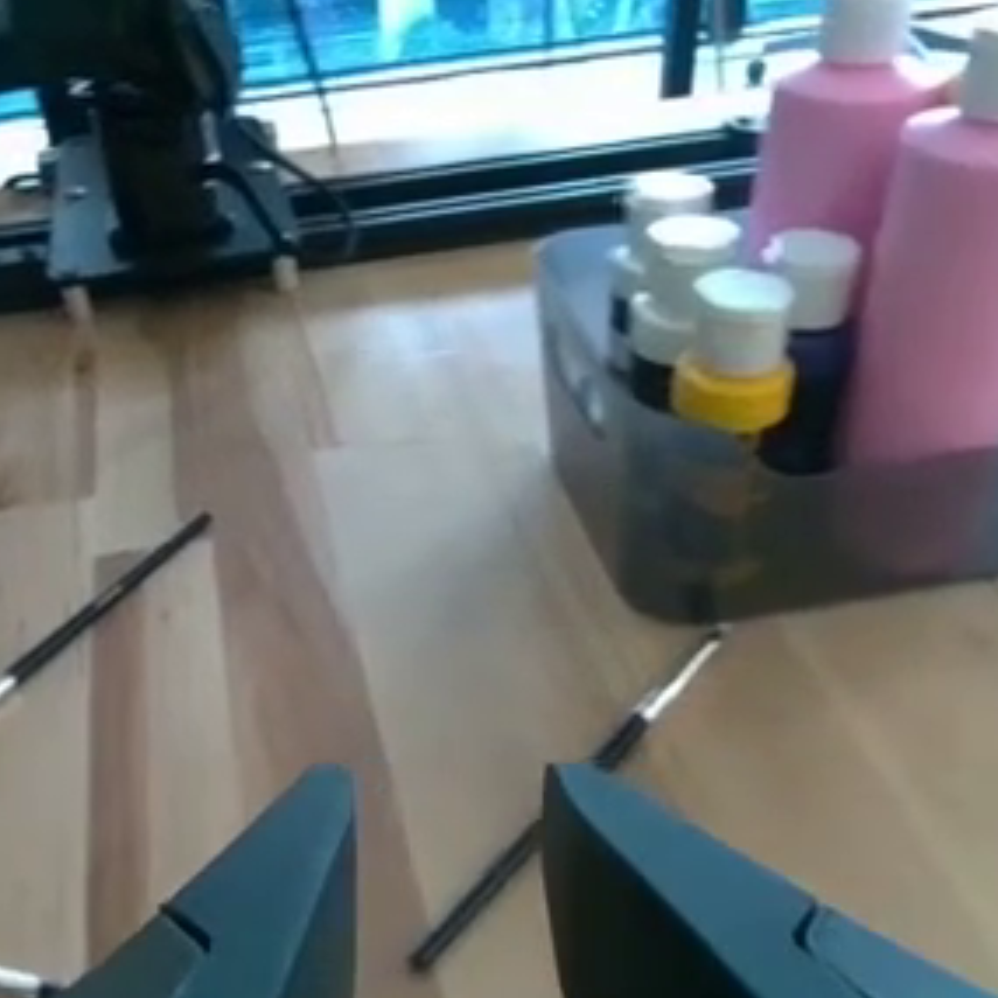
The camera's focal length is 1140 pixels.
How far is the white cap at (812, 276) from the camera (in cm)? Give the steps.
Real span ~ 2.9 cm
Edge pixels: (812, 229), (812, 327)
Span in pixels = 327 - 229 = 98 px
Depth = focal length * real span / span in pixels = 1140 * 2.9 / 98 = 33.7 cm
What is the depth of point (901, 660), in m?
0.350
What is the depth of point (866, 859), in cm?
29.6
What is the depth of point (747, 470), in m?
0.325
